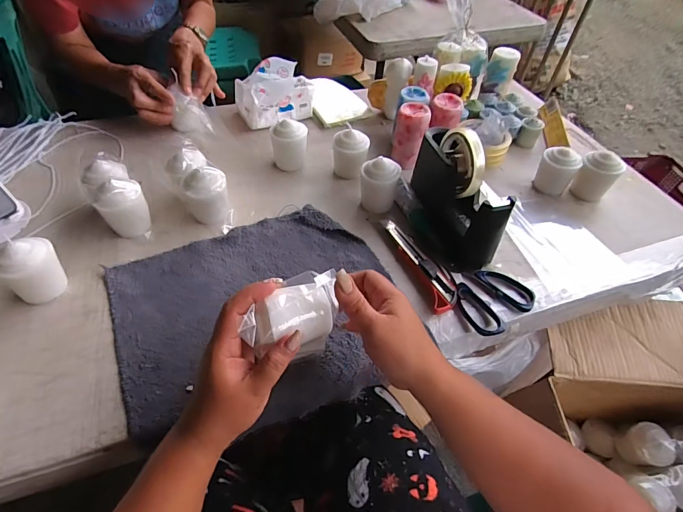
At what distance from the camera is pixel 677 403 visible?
57.7 cm

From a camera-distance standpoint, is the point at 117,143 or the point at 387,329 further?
the point at 117,143

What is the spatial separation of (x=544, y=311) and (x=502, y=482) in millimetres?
242

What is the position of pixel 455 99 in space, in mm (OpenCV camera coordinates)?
(187, -258, 639)

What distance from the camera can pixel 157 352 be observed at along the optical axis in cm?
41.3

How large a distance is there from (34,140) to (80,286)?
0.333 metres

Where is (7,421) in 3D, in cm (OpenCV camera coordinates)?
(-31.3, 15.5, 36.4)

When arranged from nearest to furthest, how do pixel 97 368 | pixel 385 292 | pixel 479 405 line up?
pixel 479 405, pixel 385 292, pixel 97 368

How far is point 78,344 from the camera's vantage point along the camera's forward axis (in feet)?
1.373

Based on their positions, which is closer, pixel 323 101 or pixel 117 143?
pixel 117 143

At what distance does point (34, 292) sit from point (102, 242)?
10.3cm

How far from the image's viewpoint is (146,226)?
524mm

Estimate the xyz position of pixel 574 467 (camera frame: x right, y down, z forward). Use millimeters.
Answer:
(179, 163, 300)

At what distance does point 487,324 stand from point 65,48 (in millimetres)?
901

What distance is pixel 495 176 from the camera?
2.179 ft

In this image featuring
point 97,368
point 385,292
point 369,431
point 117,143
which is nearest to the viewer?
point 385,292

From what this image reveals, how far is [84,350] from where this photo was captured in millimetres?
415

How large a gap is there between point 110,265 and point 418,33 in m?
0.991

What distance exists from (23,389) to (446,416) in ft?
1.322

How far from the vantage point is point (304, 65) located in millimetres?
1816

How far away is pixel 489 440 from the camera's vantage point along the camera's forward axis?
30.7 centimetres

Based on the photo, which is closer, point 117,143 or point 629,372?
point 629,372

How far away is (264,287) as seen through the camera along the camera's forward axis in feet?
1.075
